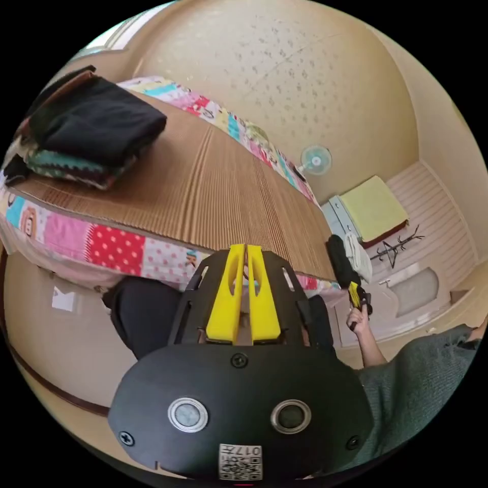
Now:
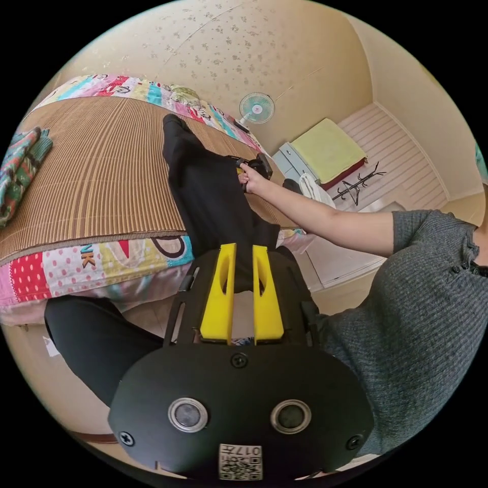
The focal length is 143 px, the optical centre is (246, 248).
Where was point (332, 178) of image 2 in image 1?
[373, 237]
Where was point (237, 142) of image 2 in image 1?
[296, 190]
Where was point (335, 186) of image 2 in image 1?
[375, 246]
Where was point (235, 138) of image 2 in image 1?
[294, 186]
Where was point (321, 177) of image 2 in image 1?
[363, 235]
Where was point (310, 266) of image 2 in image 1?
[334, 321]
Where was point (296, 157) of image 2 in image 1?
[343, 211]
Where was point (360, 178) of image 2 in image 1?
[399, 240]
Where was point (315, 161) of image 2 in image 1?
[360, 219]
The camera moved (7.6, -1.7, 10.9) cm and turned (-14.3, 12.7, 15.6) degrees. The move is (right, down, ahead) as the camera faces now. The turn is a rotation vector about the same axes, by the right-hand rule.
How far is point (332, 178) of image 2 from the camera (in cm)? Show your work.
In image 1: (373, 237)
Lens distortion: too large to triangulate
Depth: about 185.7 cm
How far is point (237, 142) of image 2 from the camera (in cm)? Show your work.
In image 1: (296, 190)
Lens distortion: too large to triangulate
Depth: about 91.9 cm
